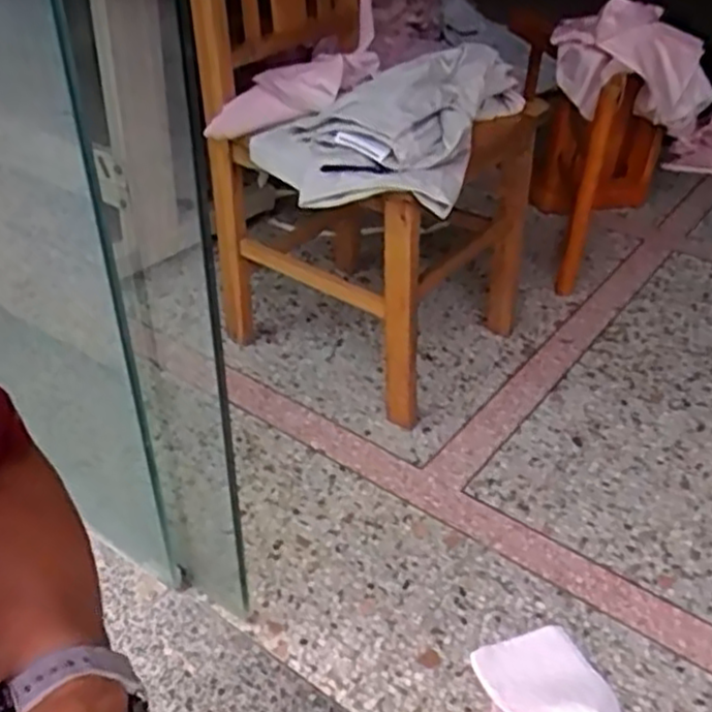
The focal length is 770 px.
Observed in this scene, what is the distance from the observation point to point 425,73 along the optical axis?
1028 mm

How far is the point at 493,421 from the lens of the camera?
1213 mm

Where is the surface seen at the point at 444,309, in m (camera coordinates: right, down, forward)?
(0.165, -0.086, 1.429)

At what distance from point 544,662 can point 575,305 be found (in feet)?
2.423

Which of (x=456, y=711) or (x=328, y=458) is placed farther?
(x=328, y=458)

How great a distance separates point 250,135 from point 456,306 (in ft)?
1.779

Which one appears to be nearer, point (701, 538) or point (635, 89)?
point (701, 538)

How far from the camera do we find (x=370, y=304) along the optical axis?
3.602 feet

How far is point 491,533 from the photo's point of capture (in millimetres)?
1039

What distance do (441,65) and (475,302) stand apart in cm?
51.1

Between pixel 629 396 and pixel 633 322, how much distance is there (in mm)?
188

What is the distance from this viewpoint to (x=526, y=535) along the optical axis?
3.410ft

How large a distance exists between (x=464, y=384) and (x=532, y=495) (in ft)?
0.827

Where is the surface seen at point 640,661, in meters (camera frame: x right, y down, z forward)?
(0.333, 0.358, 0.894)

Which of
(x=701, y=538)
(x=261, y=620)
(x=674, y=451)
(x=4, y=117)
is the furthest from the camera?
(x=4, y=117)

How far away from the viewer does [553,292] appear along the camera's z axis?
148.2cm

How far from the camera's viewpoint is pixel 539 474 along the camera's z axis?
1.117 metres

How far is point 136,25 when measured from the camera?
1244 mm

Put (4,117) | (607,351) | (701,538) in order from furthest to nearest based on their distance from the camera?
(4,117), (607,351), (701,538)

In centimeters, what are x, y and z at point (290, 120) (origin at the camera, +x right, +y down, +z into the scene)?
(-9.1, -32.9, 108.0)

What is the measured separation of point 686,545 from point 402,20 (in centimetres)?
183.8

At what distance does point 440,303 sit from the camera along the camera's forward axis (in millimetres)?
1435
